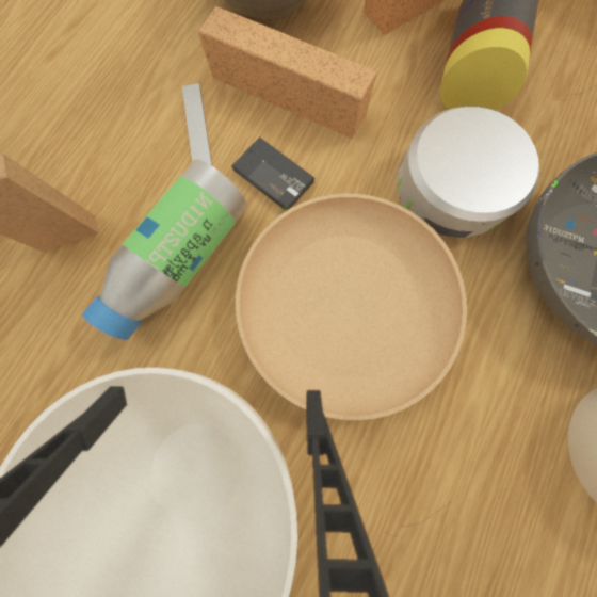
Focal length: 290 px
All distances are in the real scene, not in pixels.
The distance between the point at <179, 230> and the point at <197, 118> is 12.1 cm.
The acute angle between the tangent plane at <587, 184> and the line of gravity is 50°.
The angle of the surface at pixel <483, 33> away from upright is 60°.
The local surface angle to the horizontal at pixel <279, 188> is 0°.
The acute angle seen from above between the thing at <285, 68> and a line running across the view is 28°.
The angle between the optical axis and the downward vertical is 11°.
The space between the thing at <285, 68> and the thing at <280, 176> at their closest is 3.6 cm.
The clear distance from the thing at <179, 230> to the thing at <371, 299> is 2.1 cm.
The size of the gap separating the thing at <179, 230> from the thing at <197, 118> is 1.0 cm.
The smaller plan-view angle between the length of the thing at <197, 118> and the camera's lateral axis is 79°.
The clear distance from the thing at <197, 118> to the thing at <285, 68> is 1.3 cm.
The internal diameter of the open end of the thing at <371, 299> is 14.1 cm.
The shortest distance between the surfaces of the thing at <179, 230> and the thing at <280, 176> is 2.1 cm.
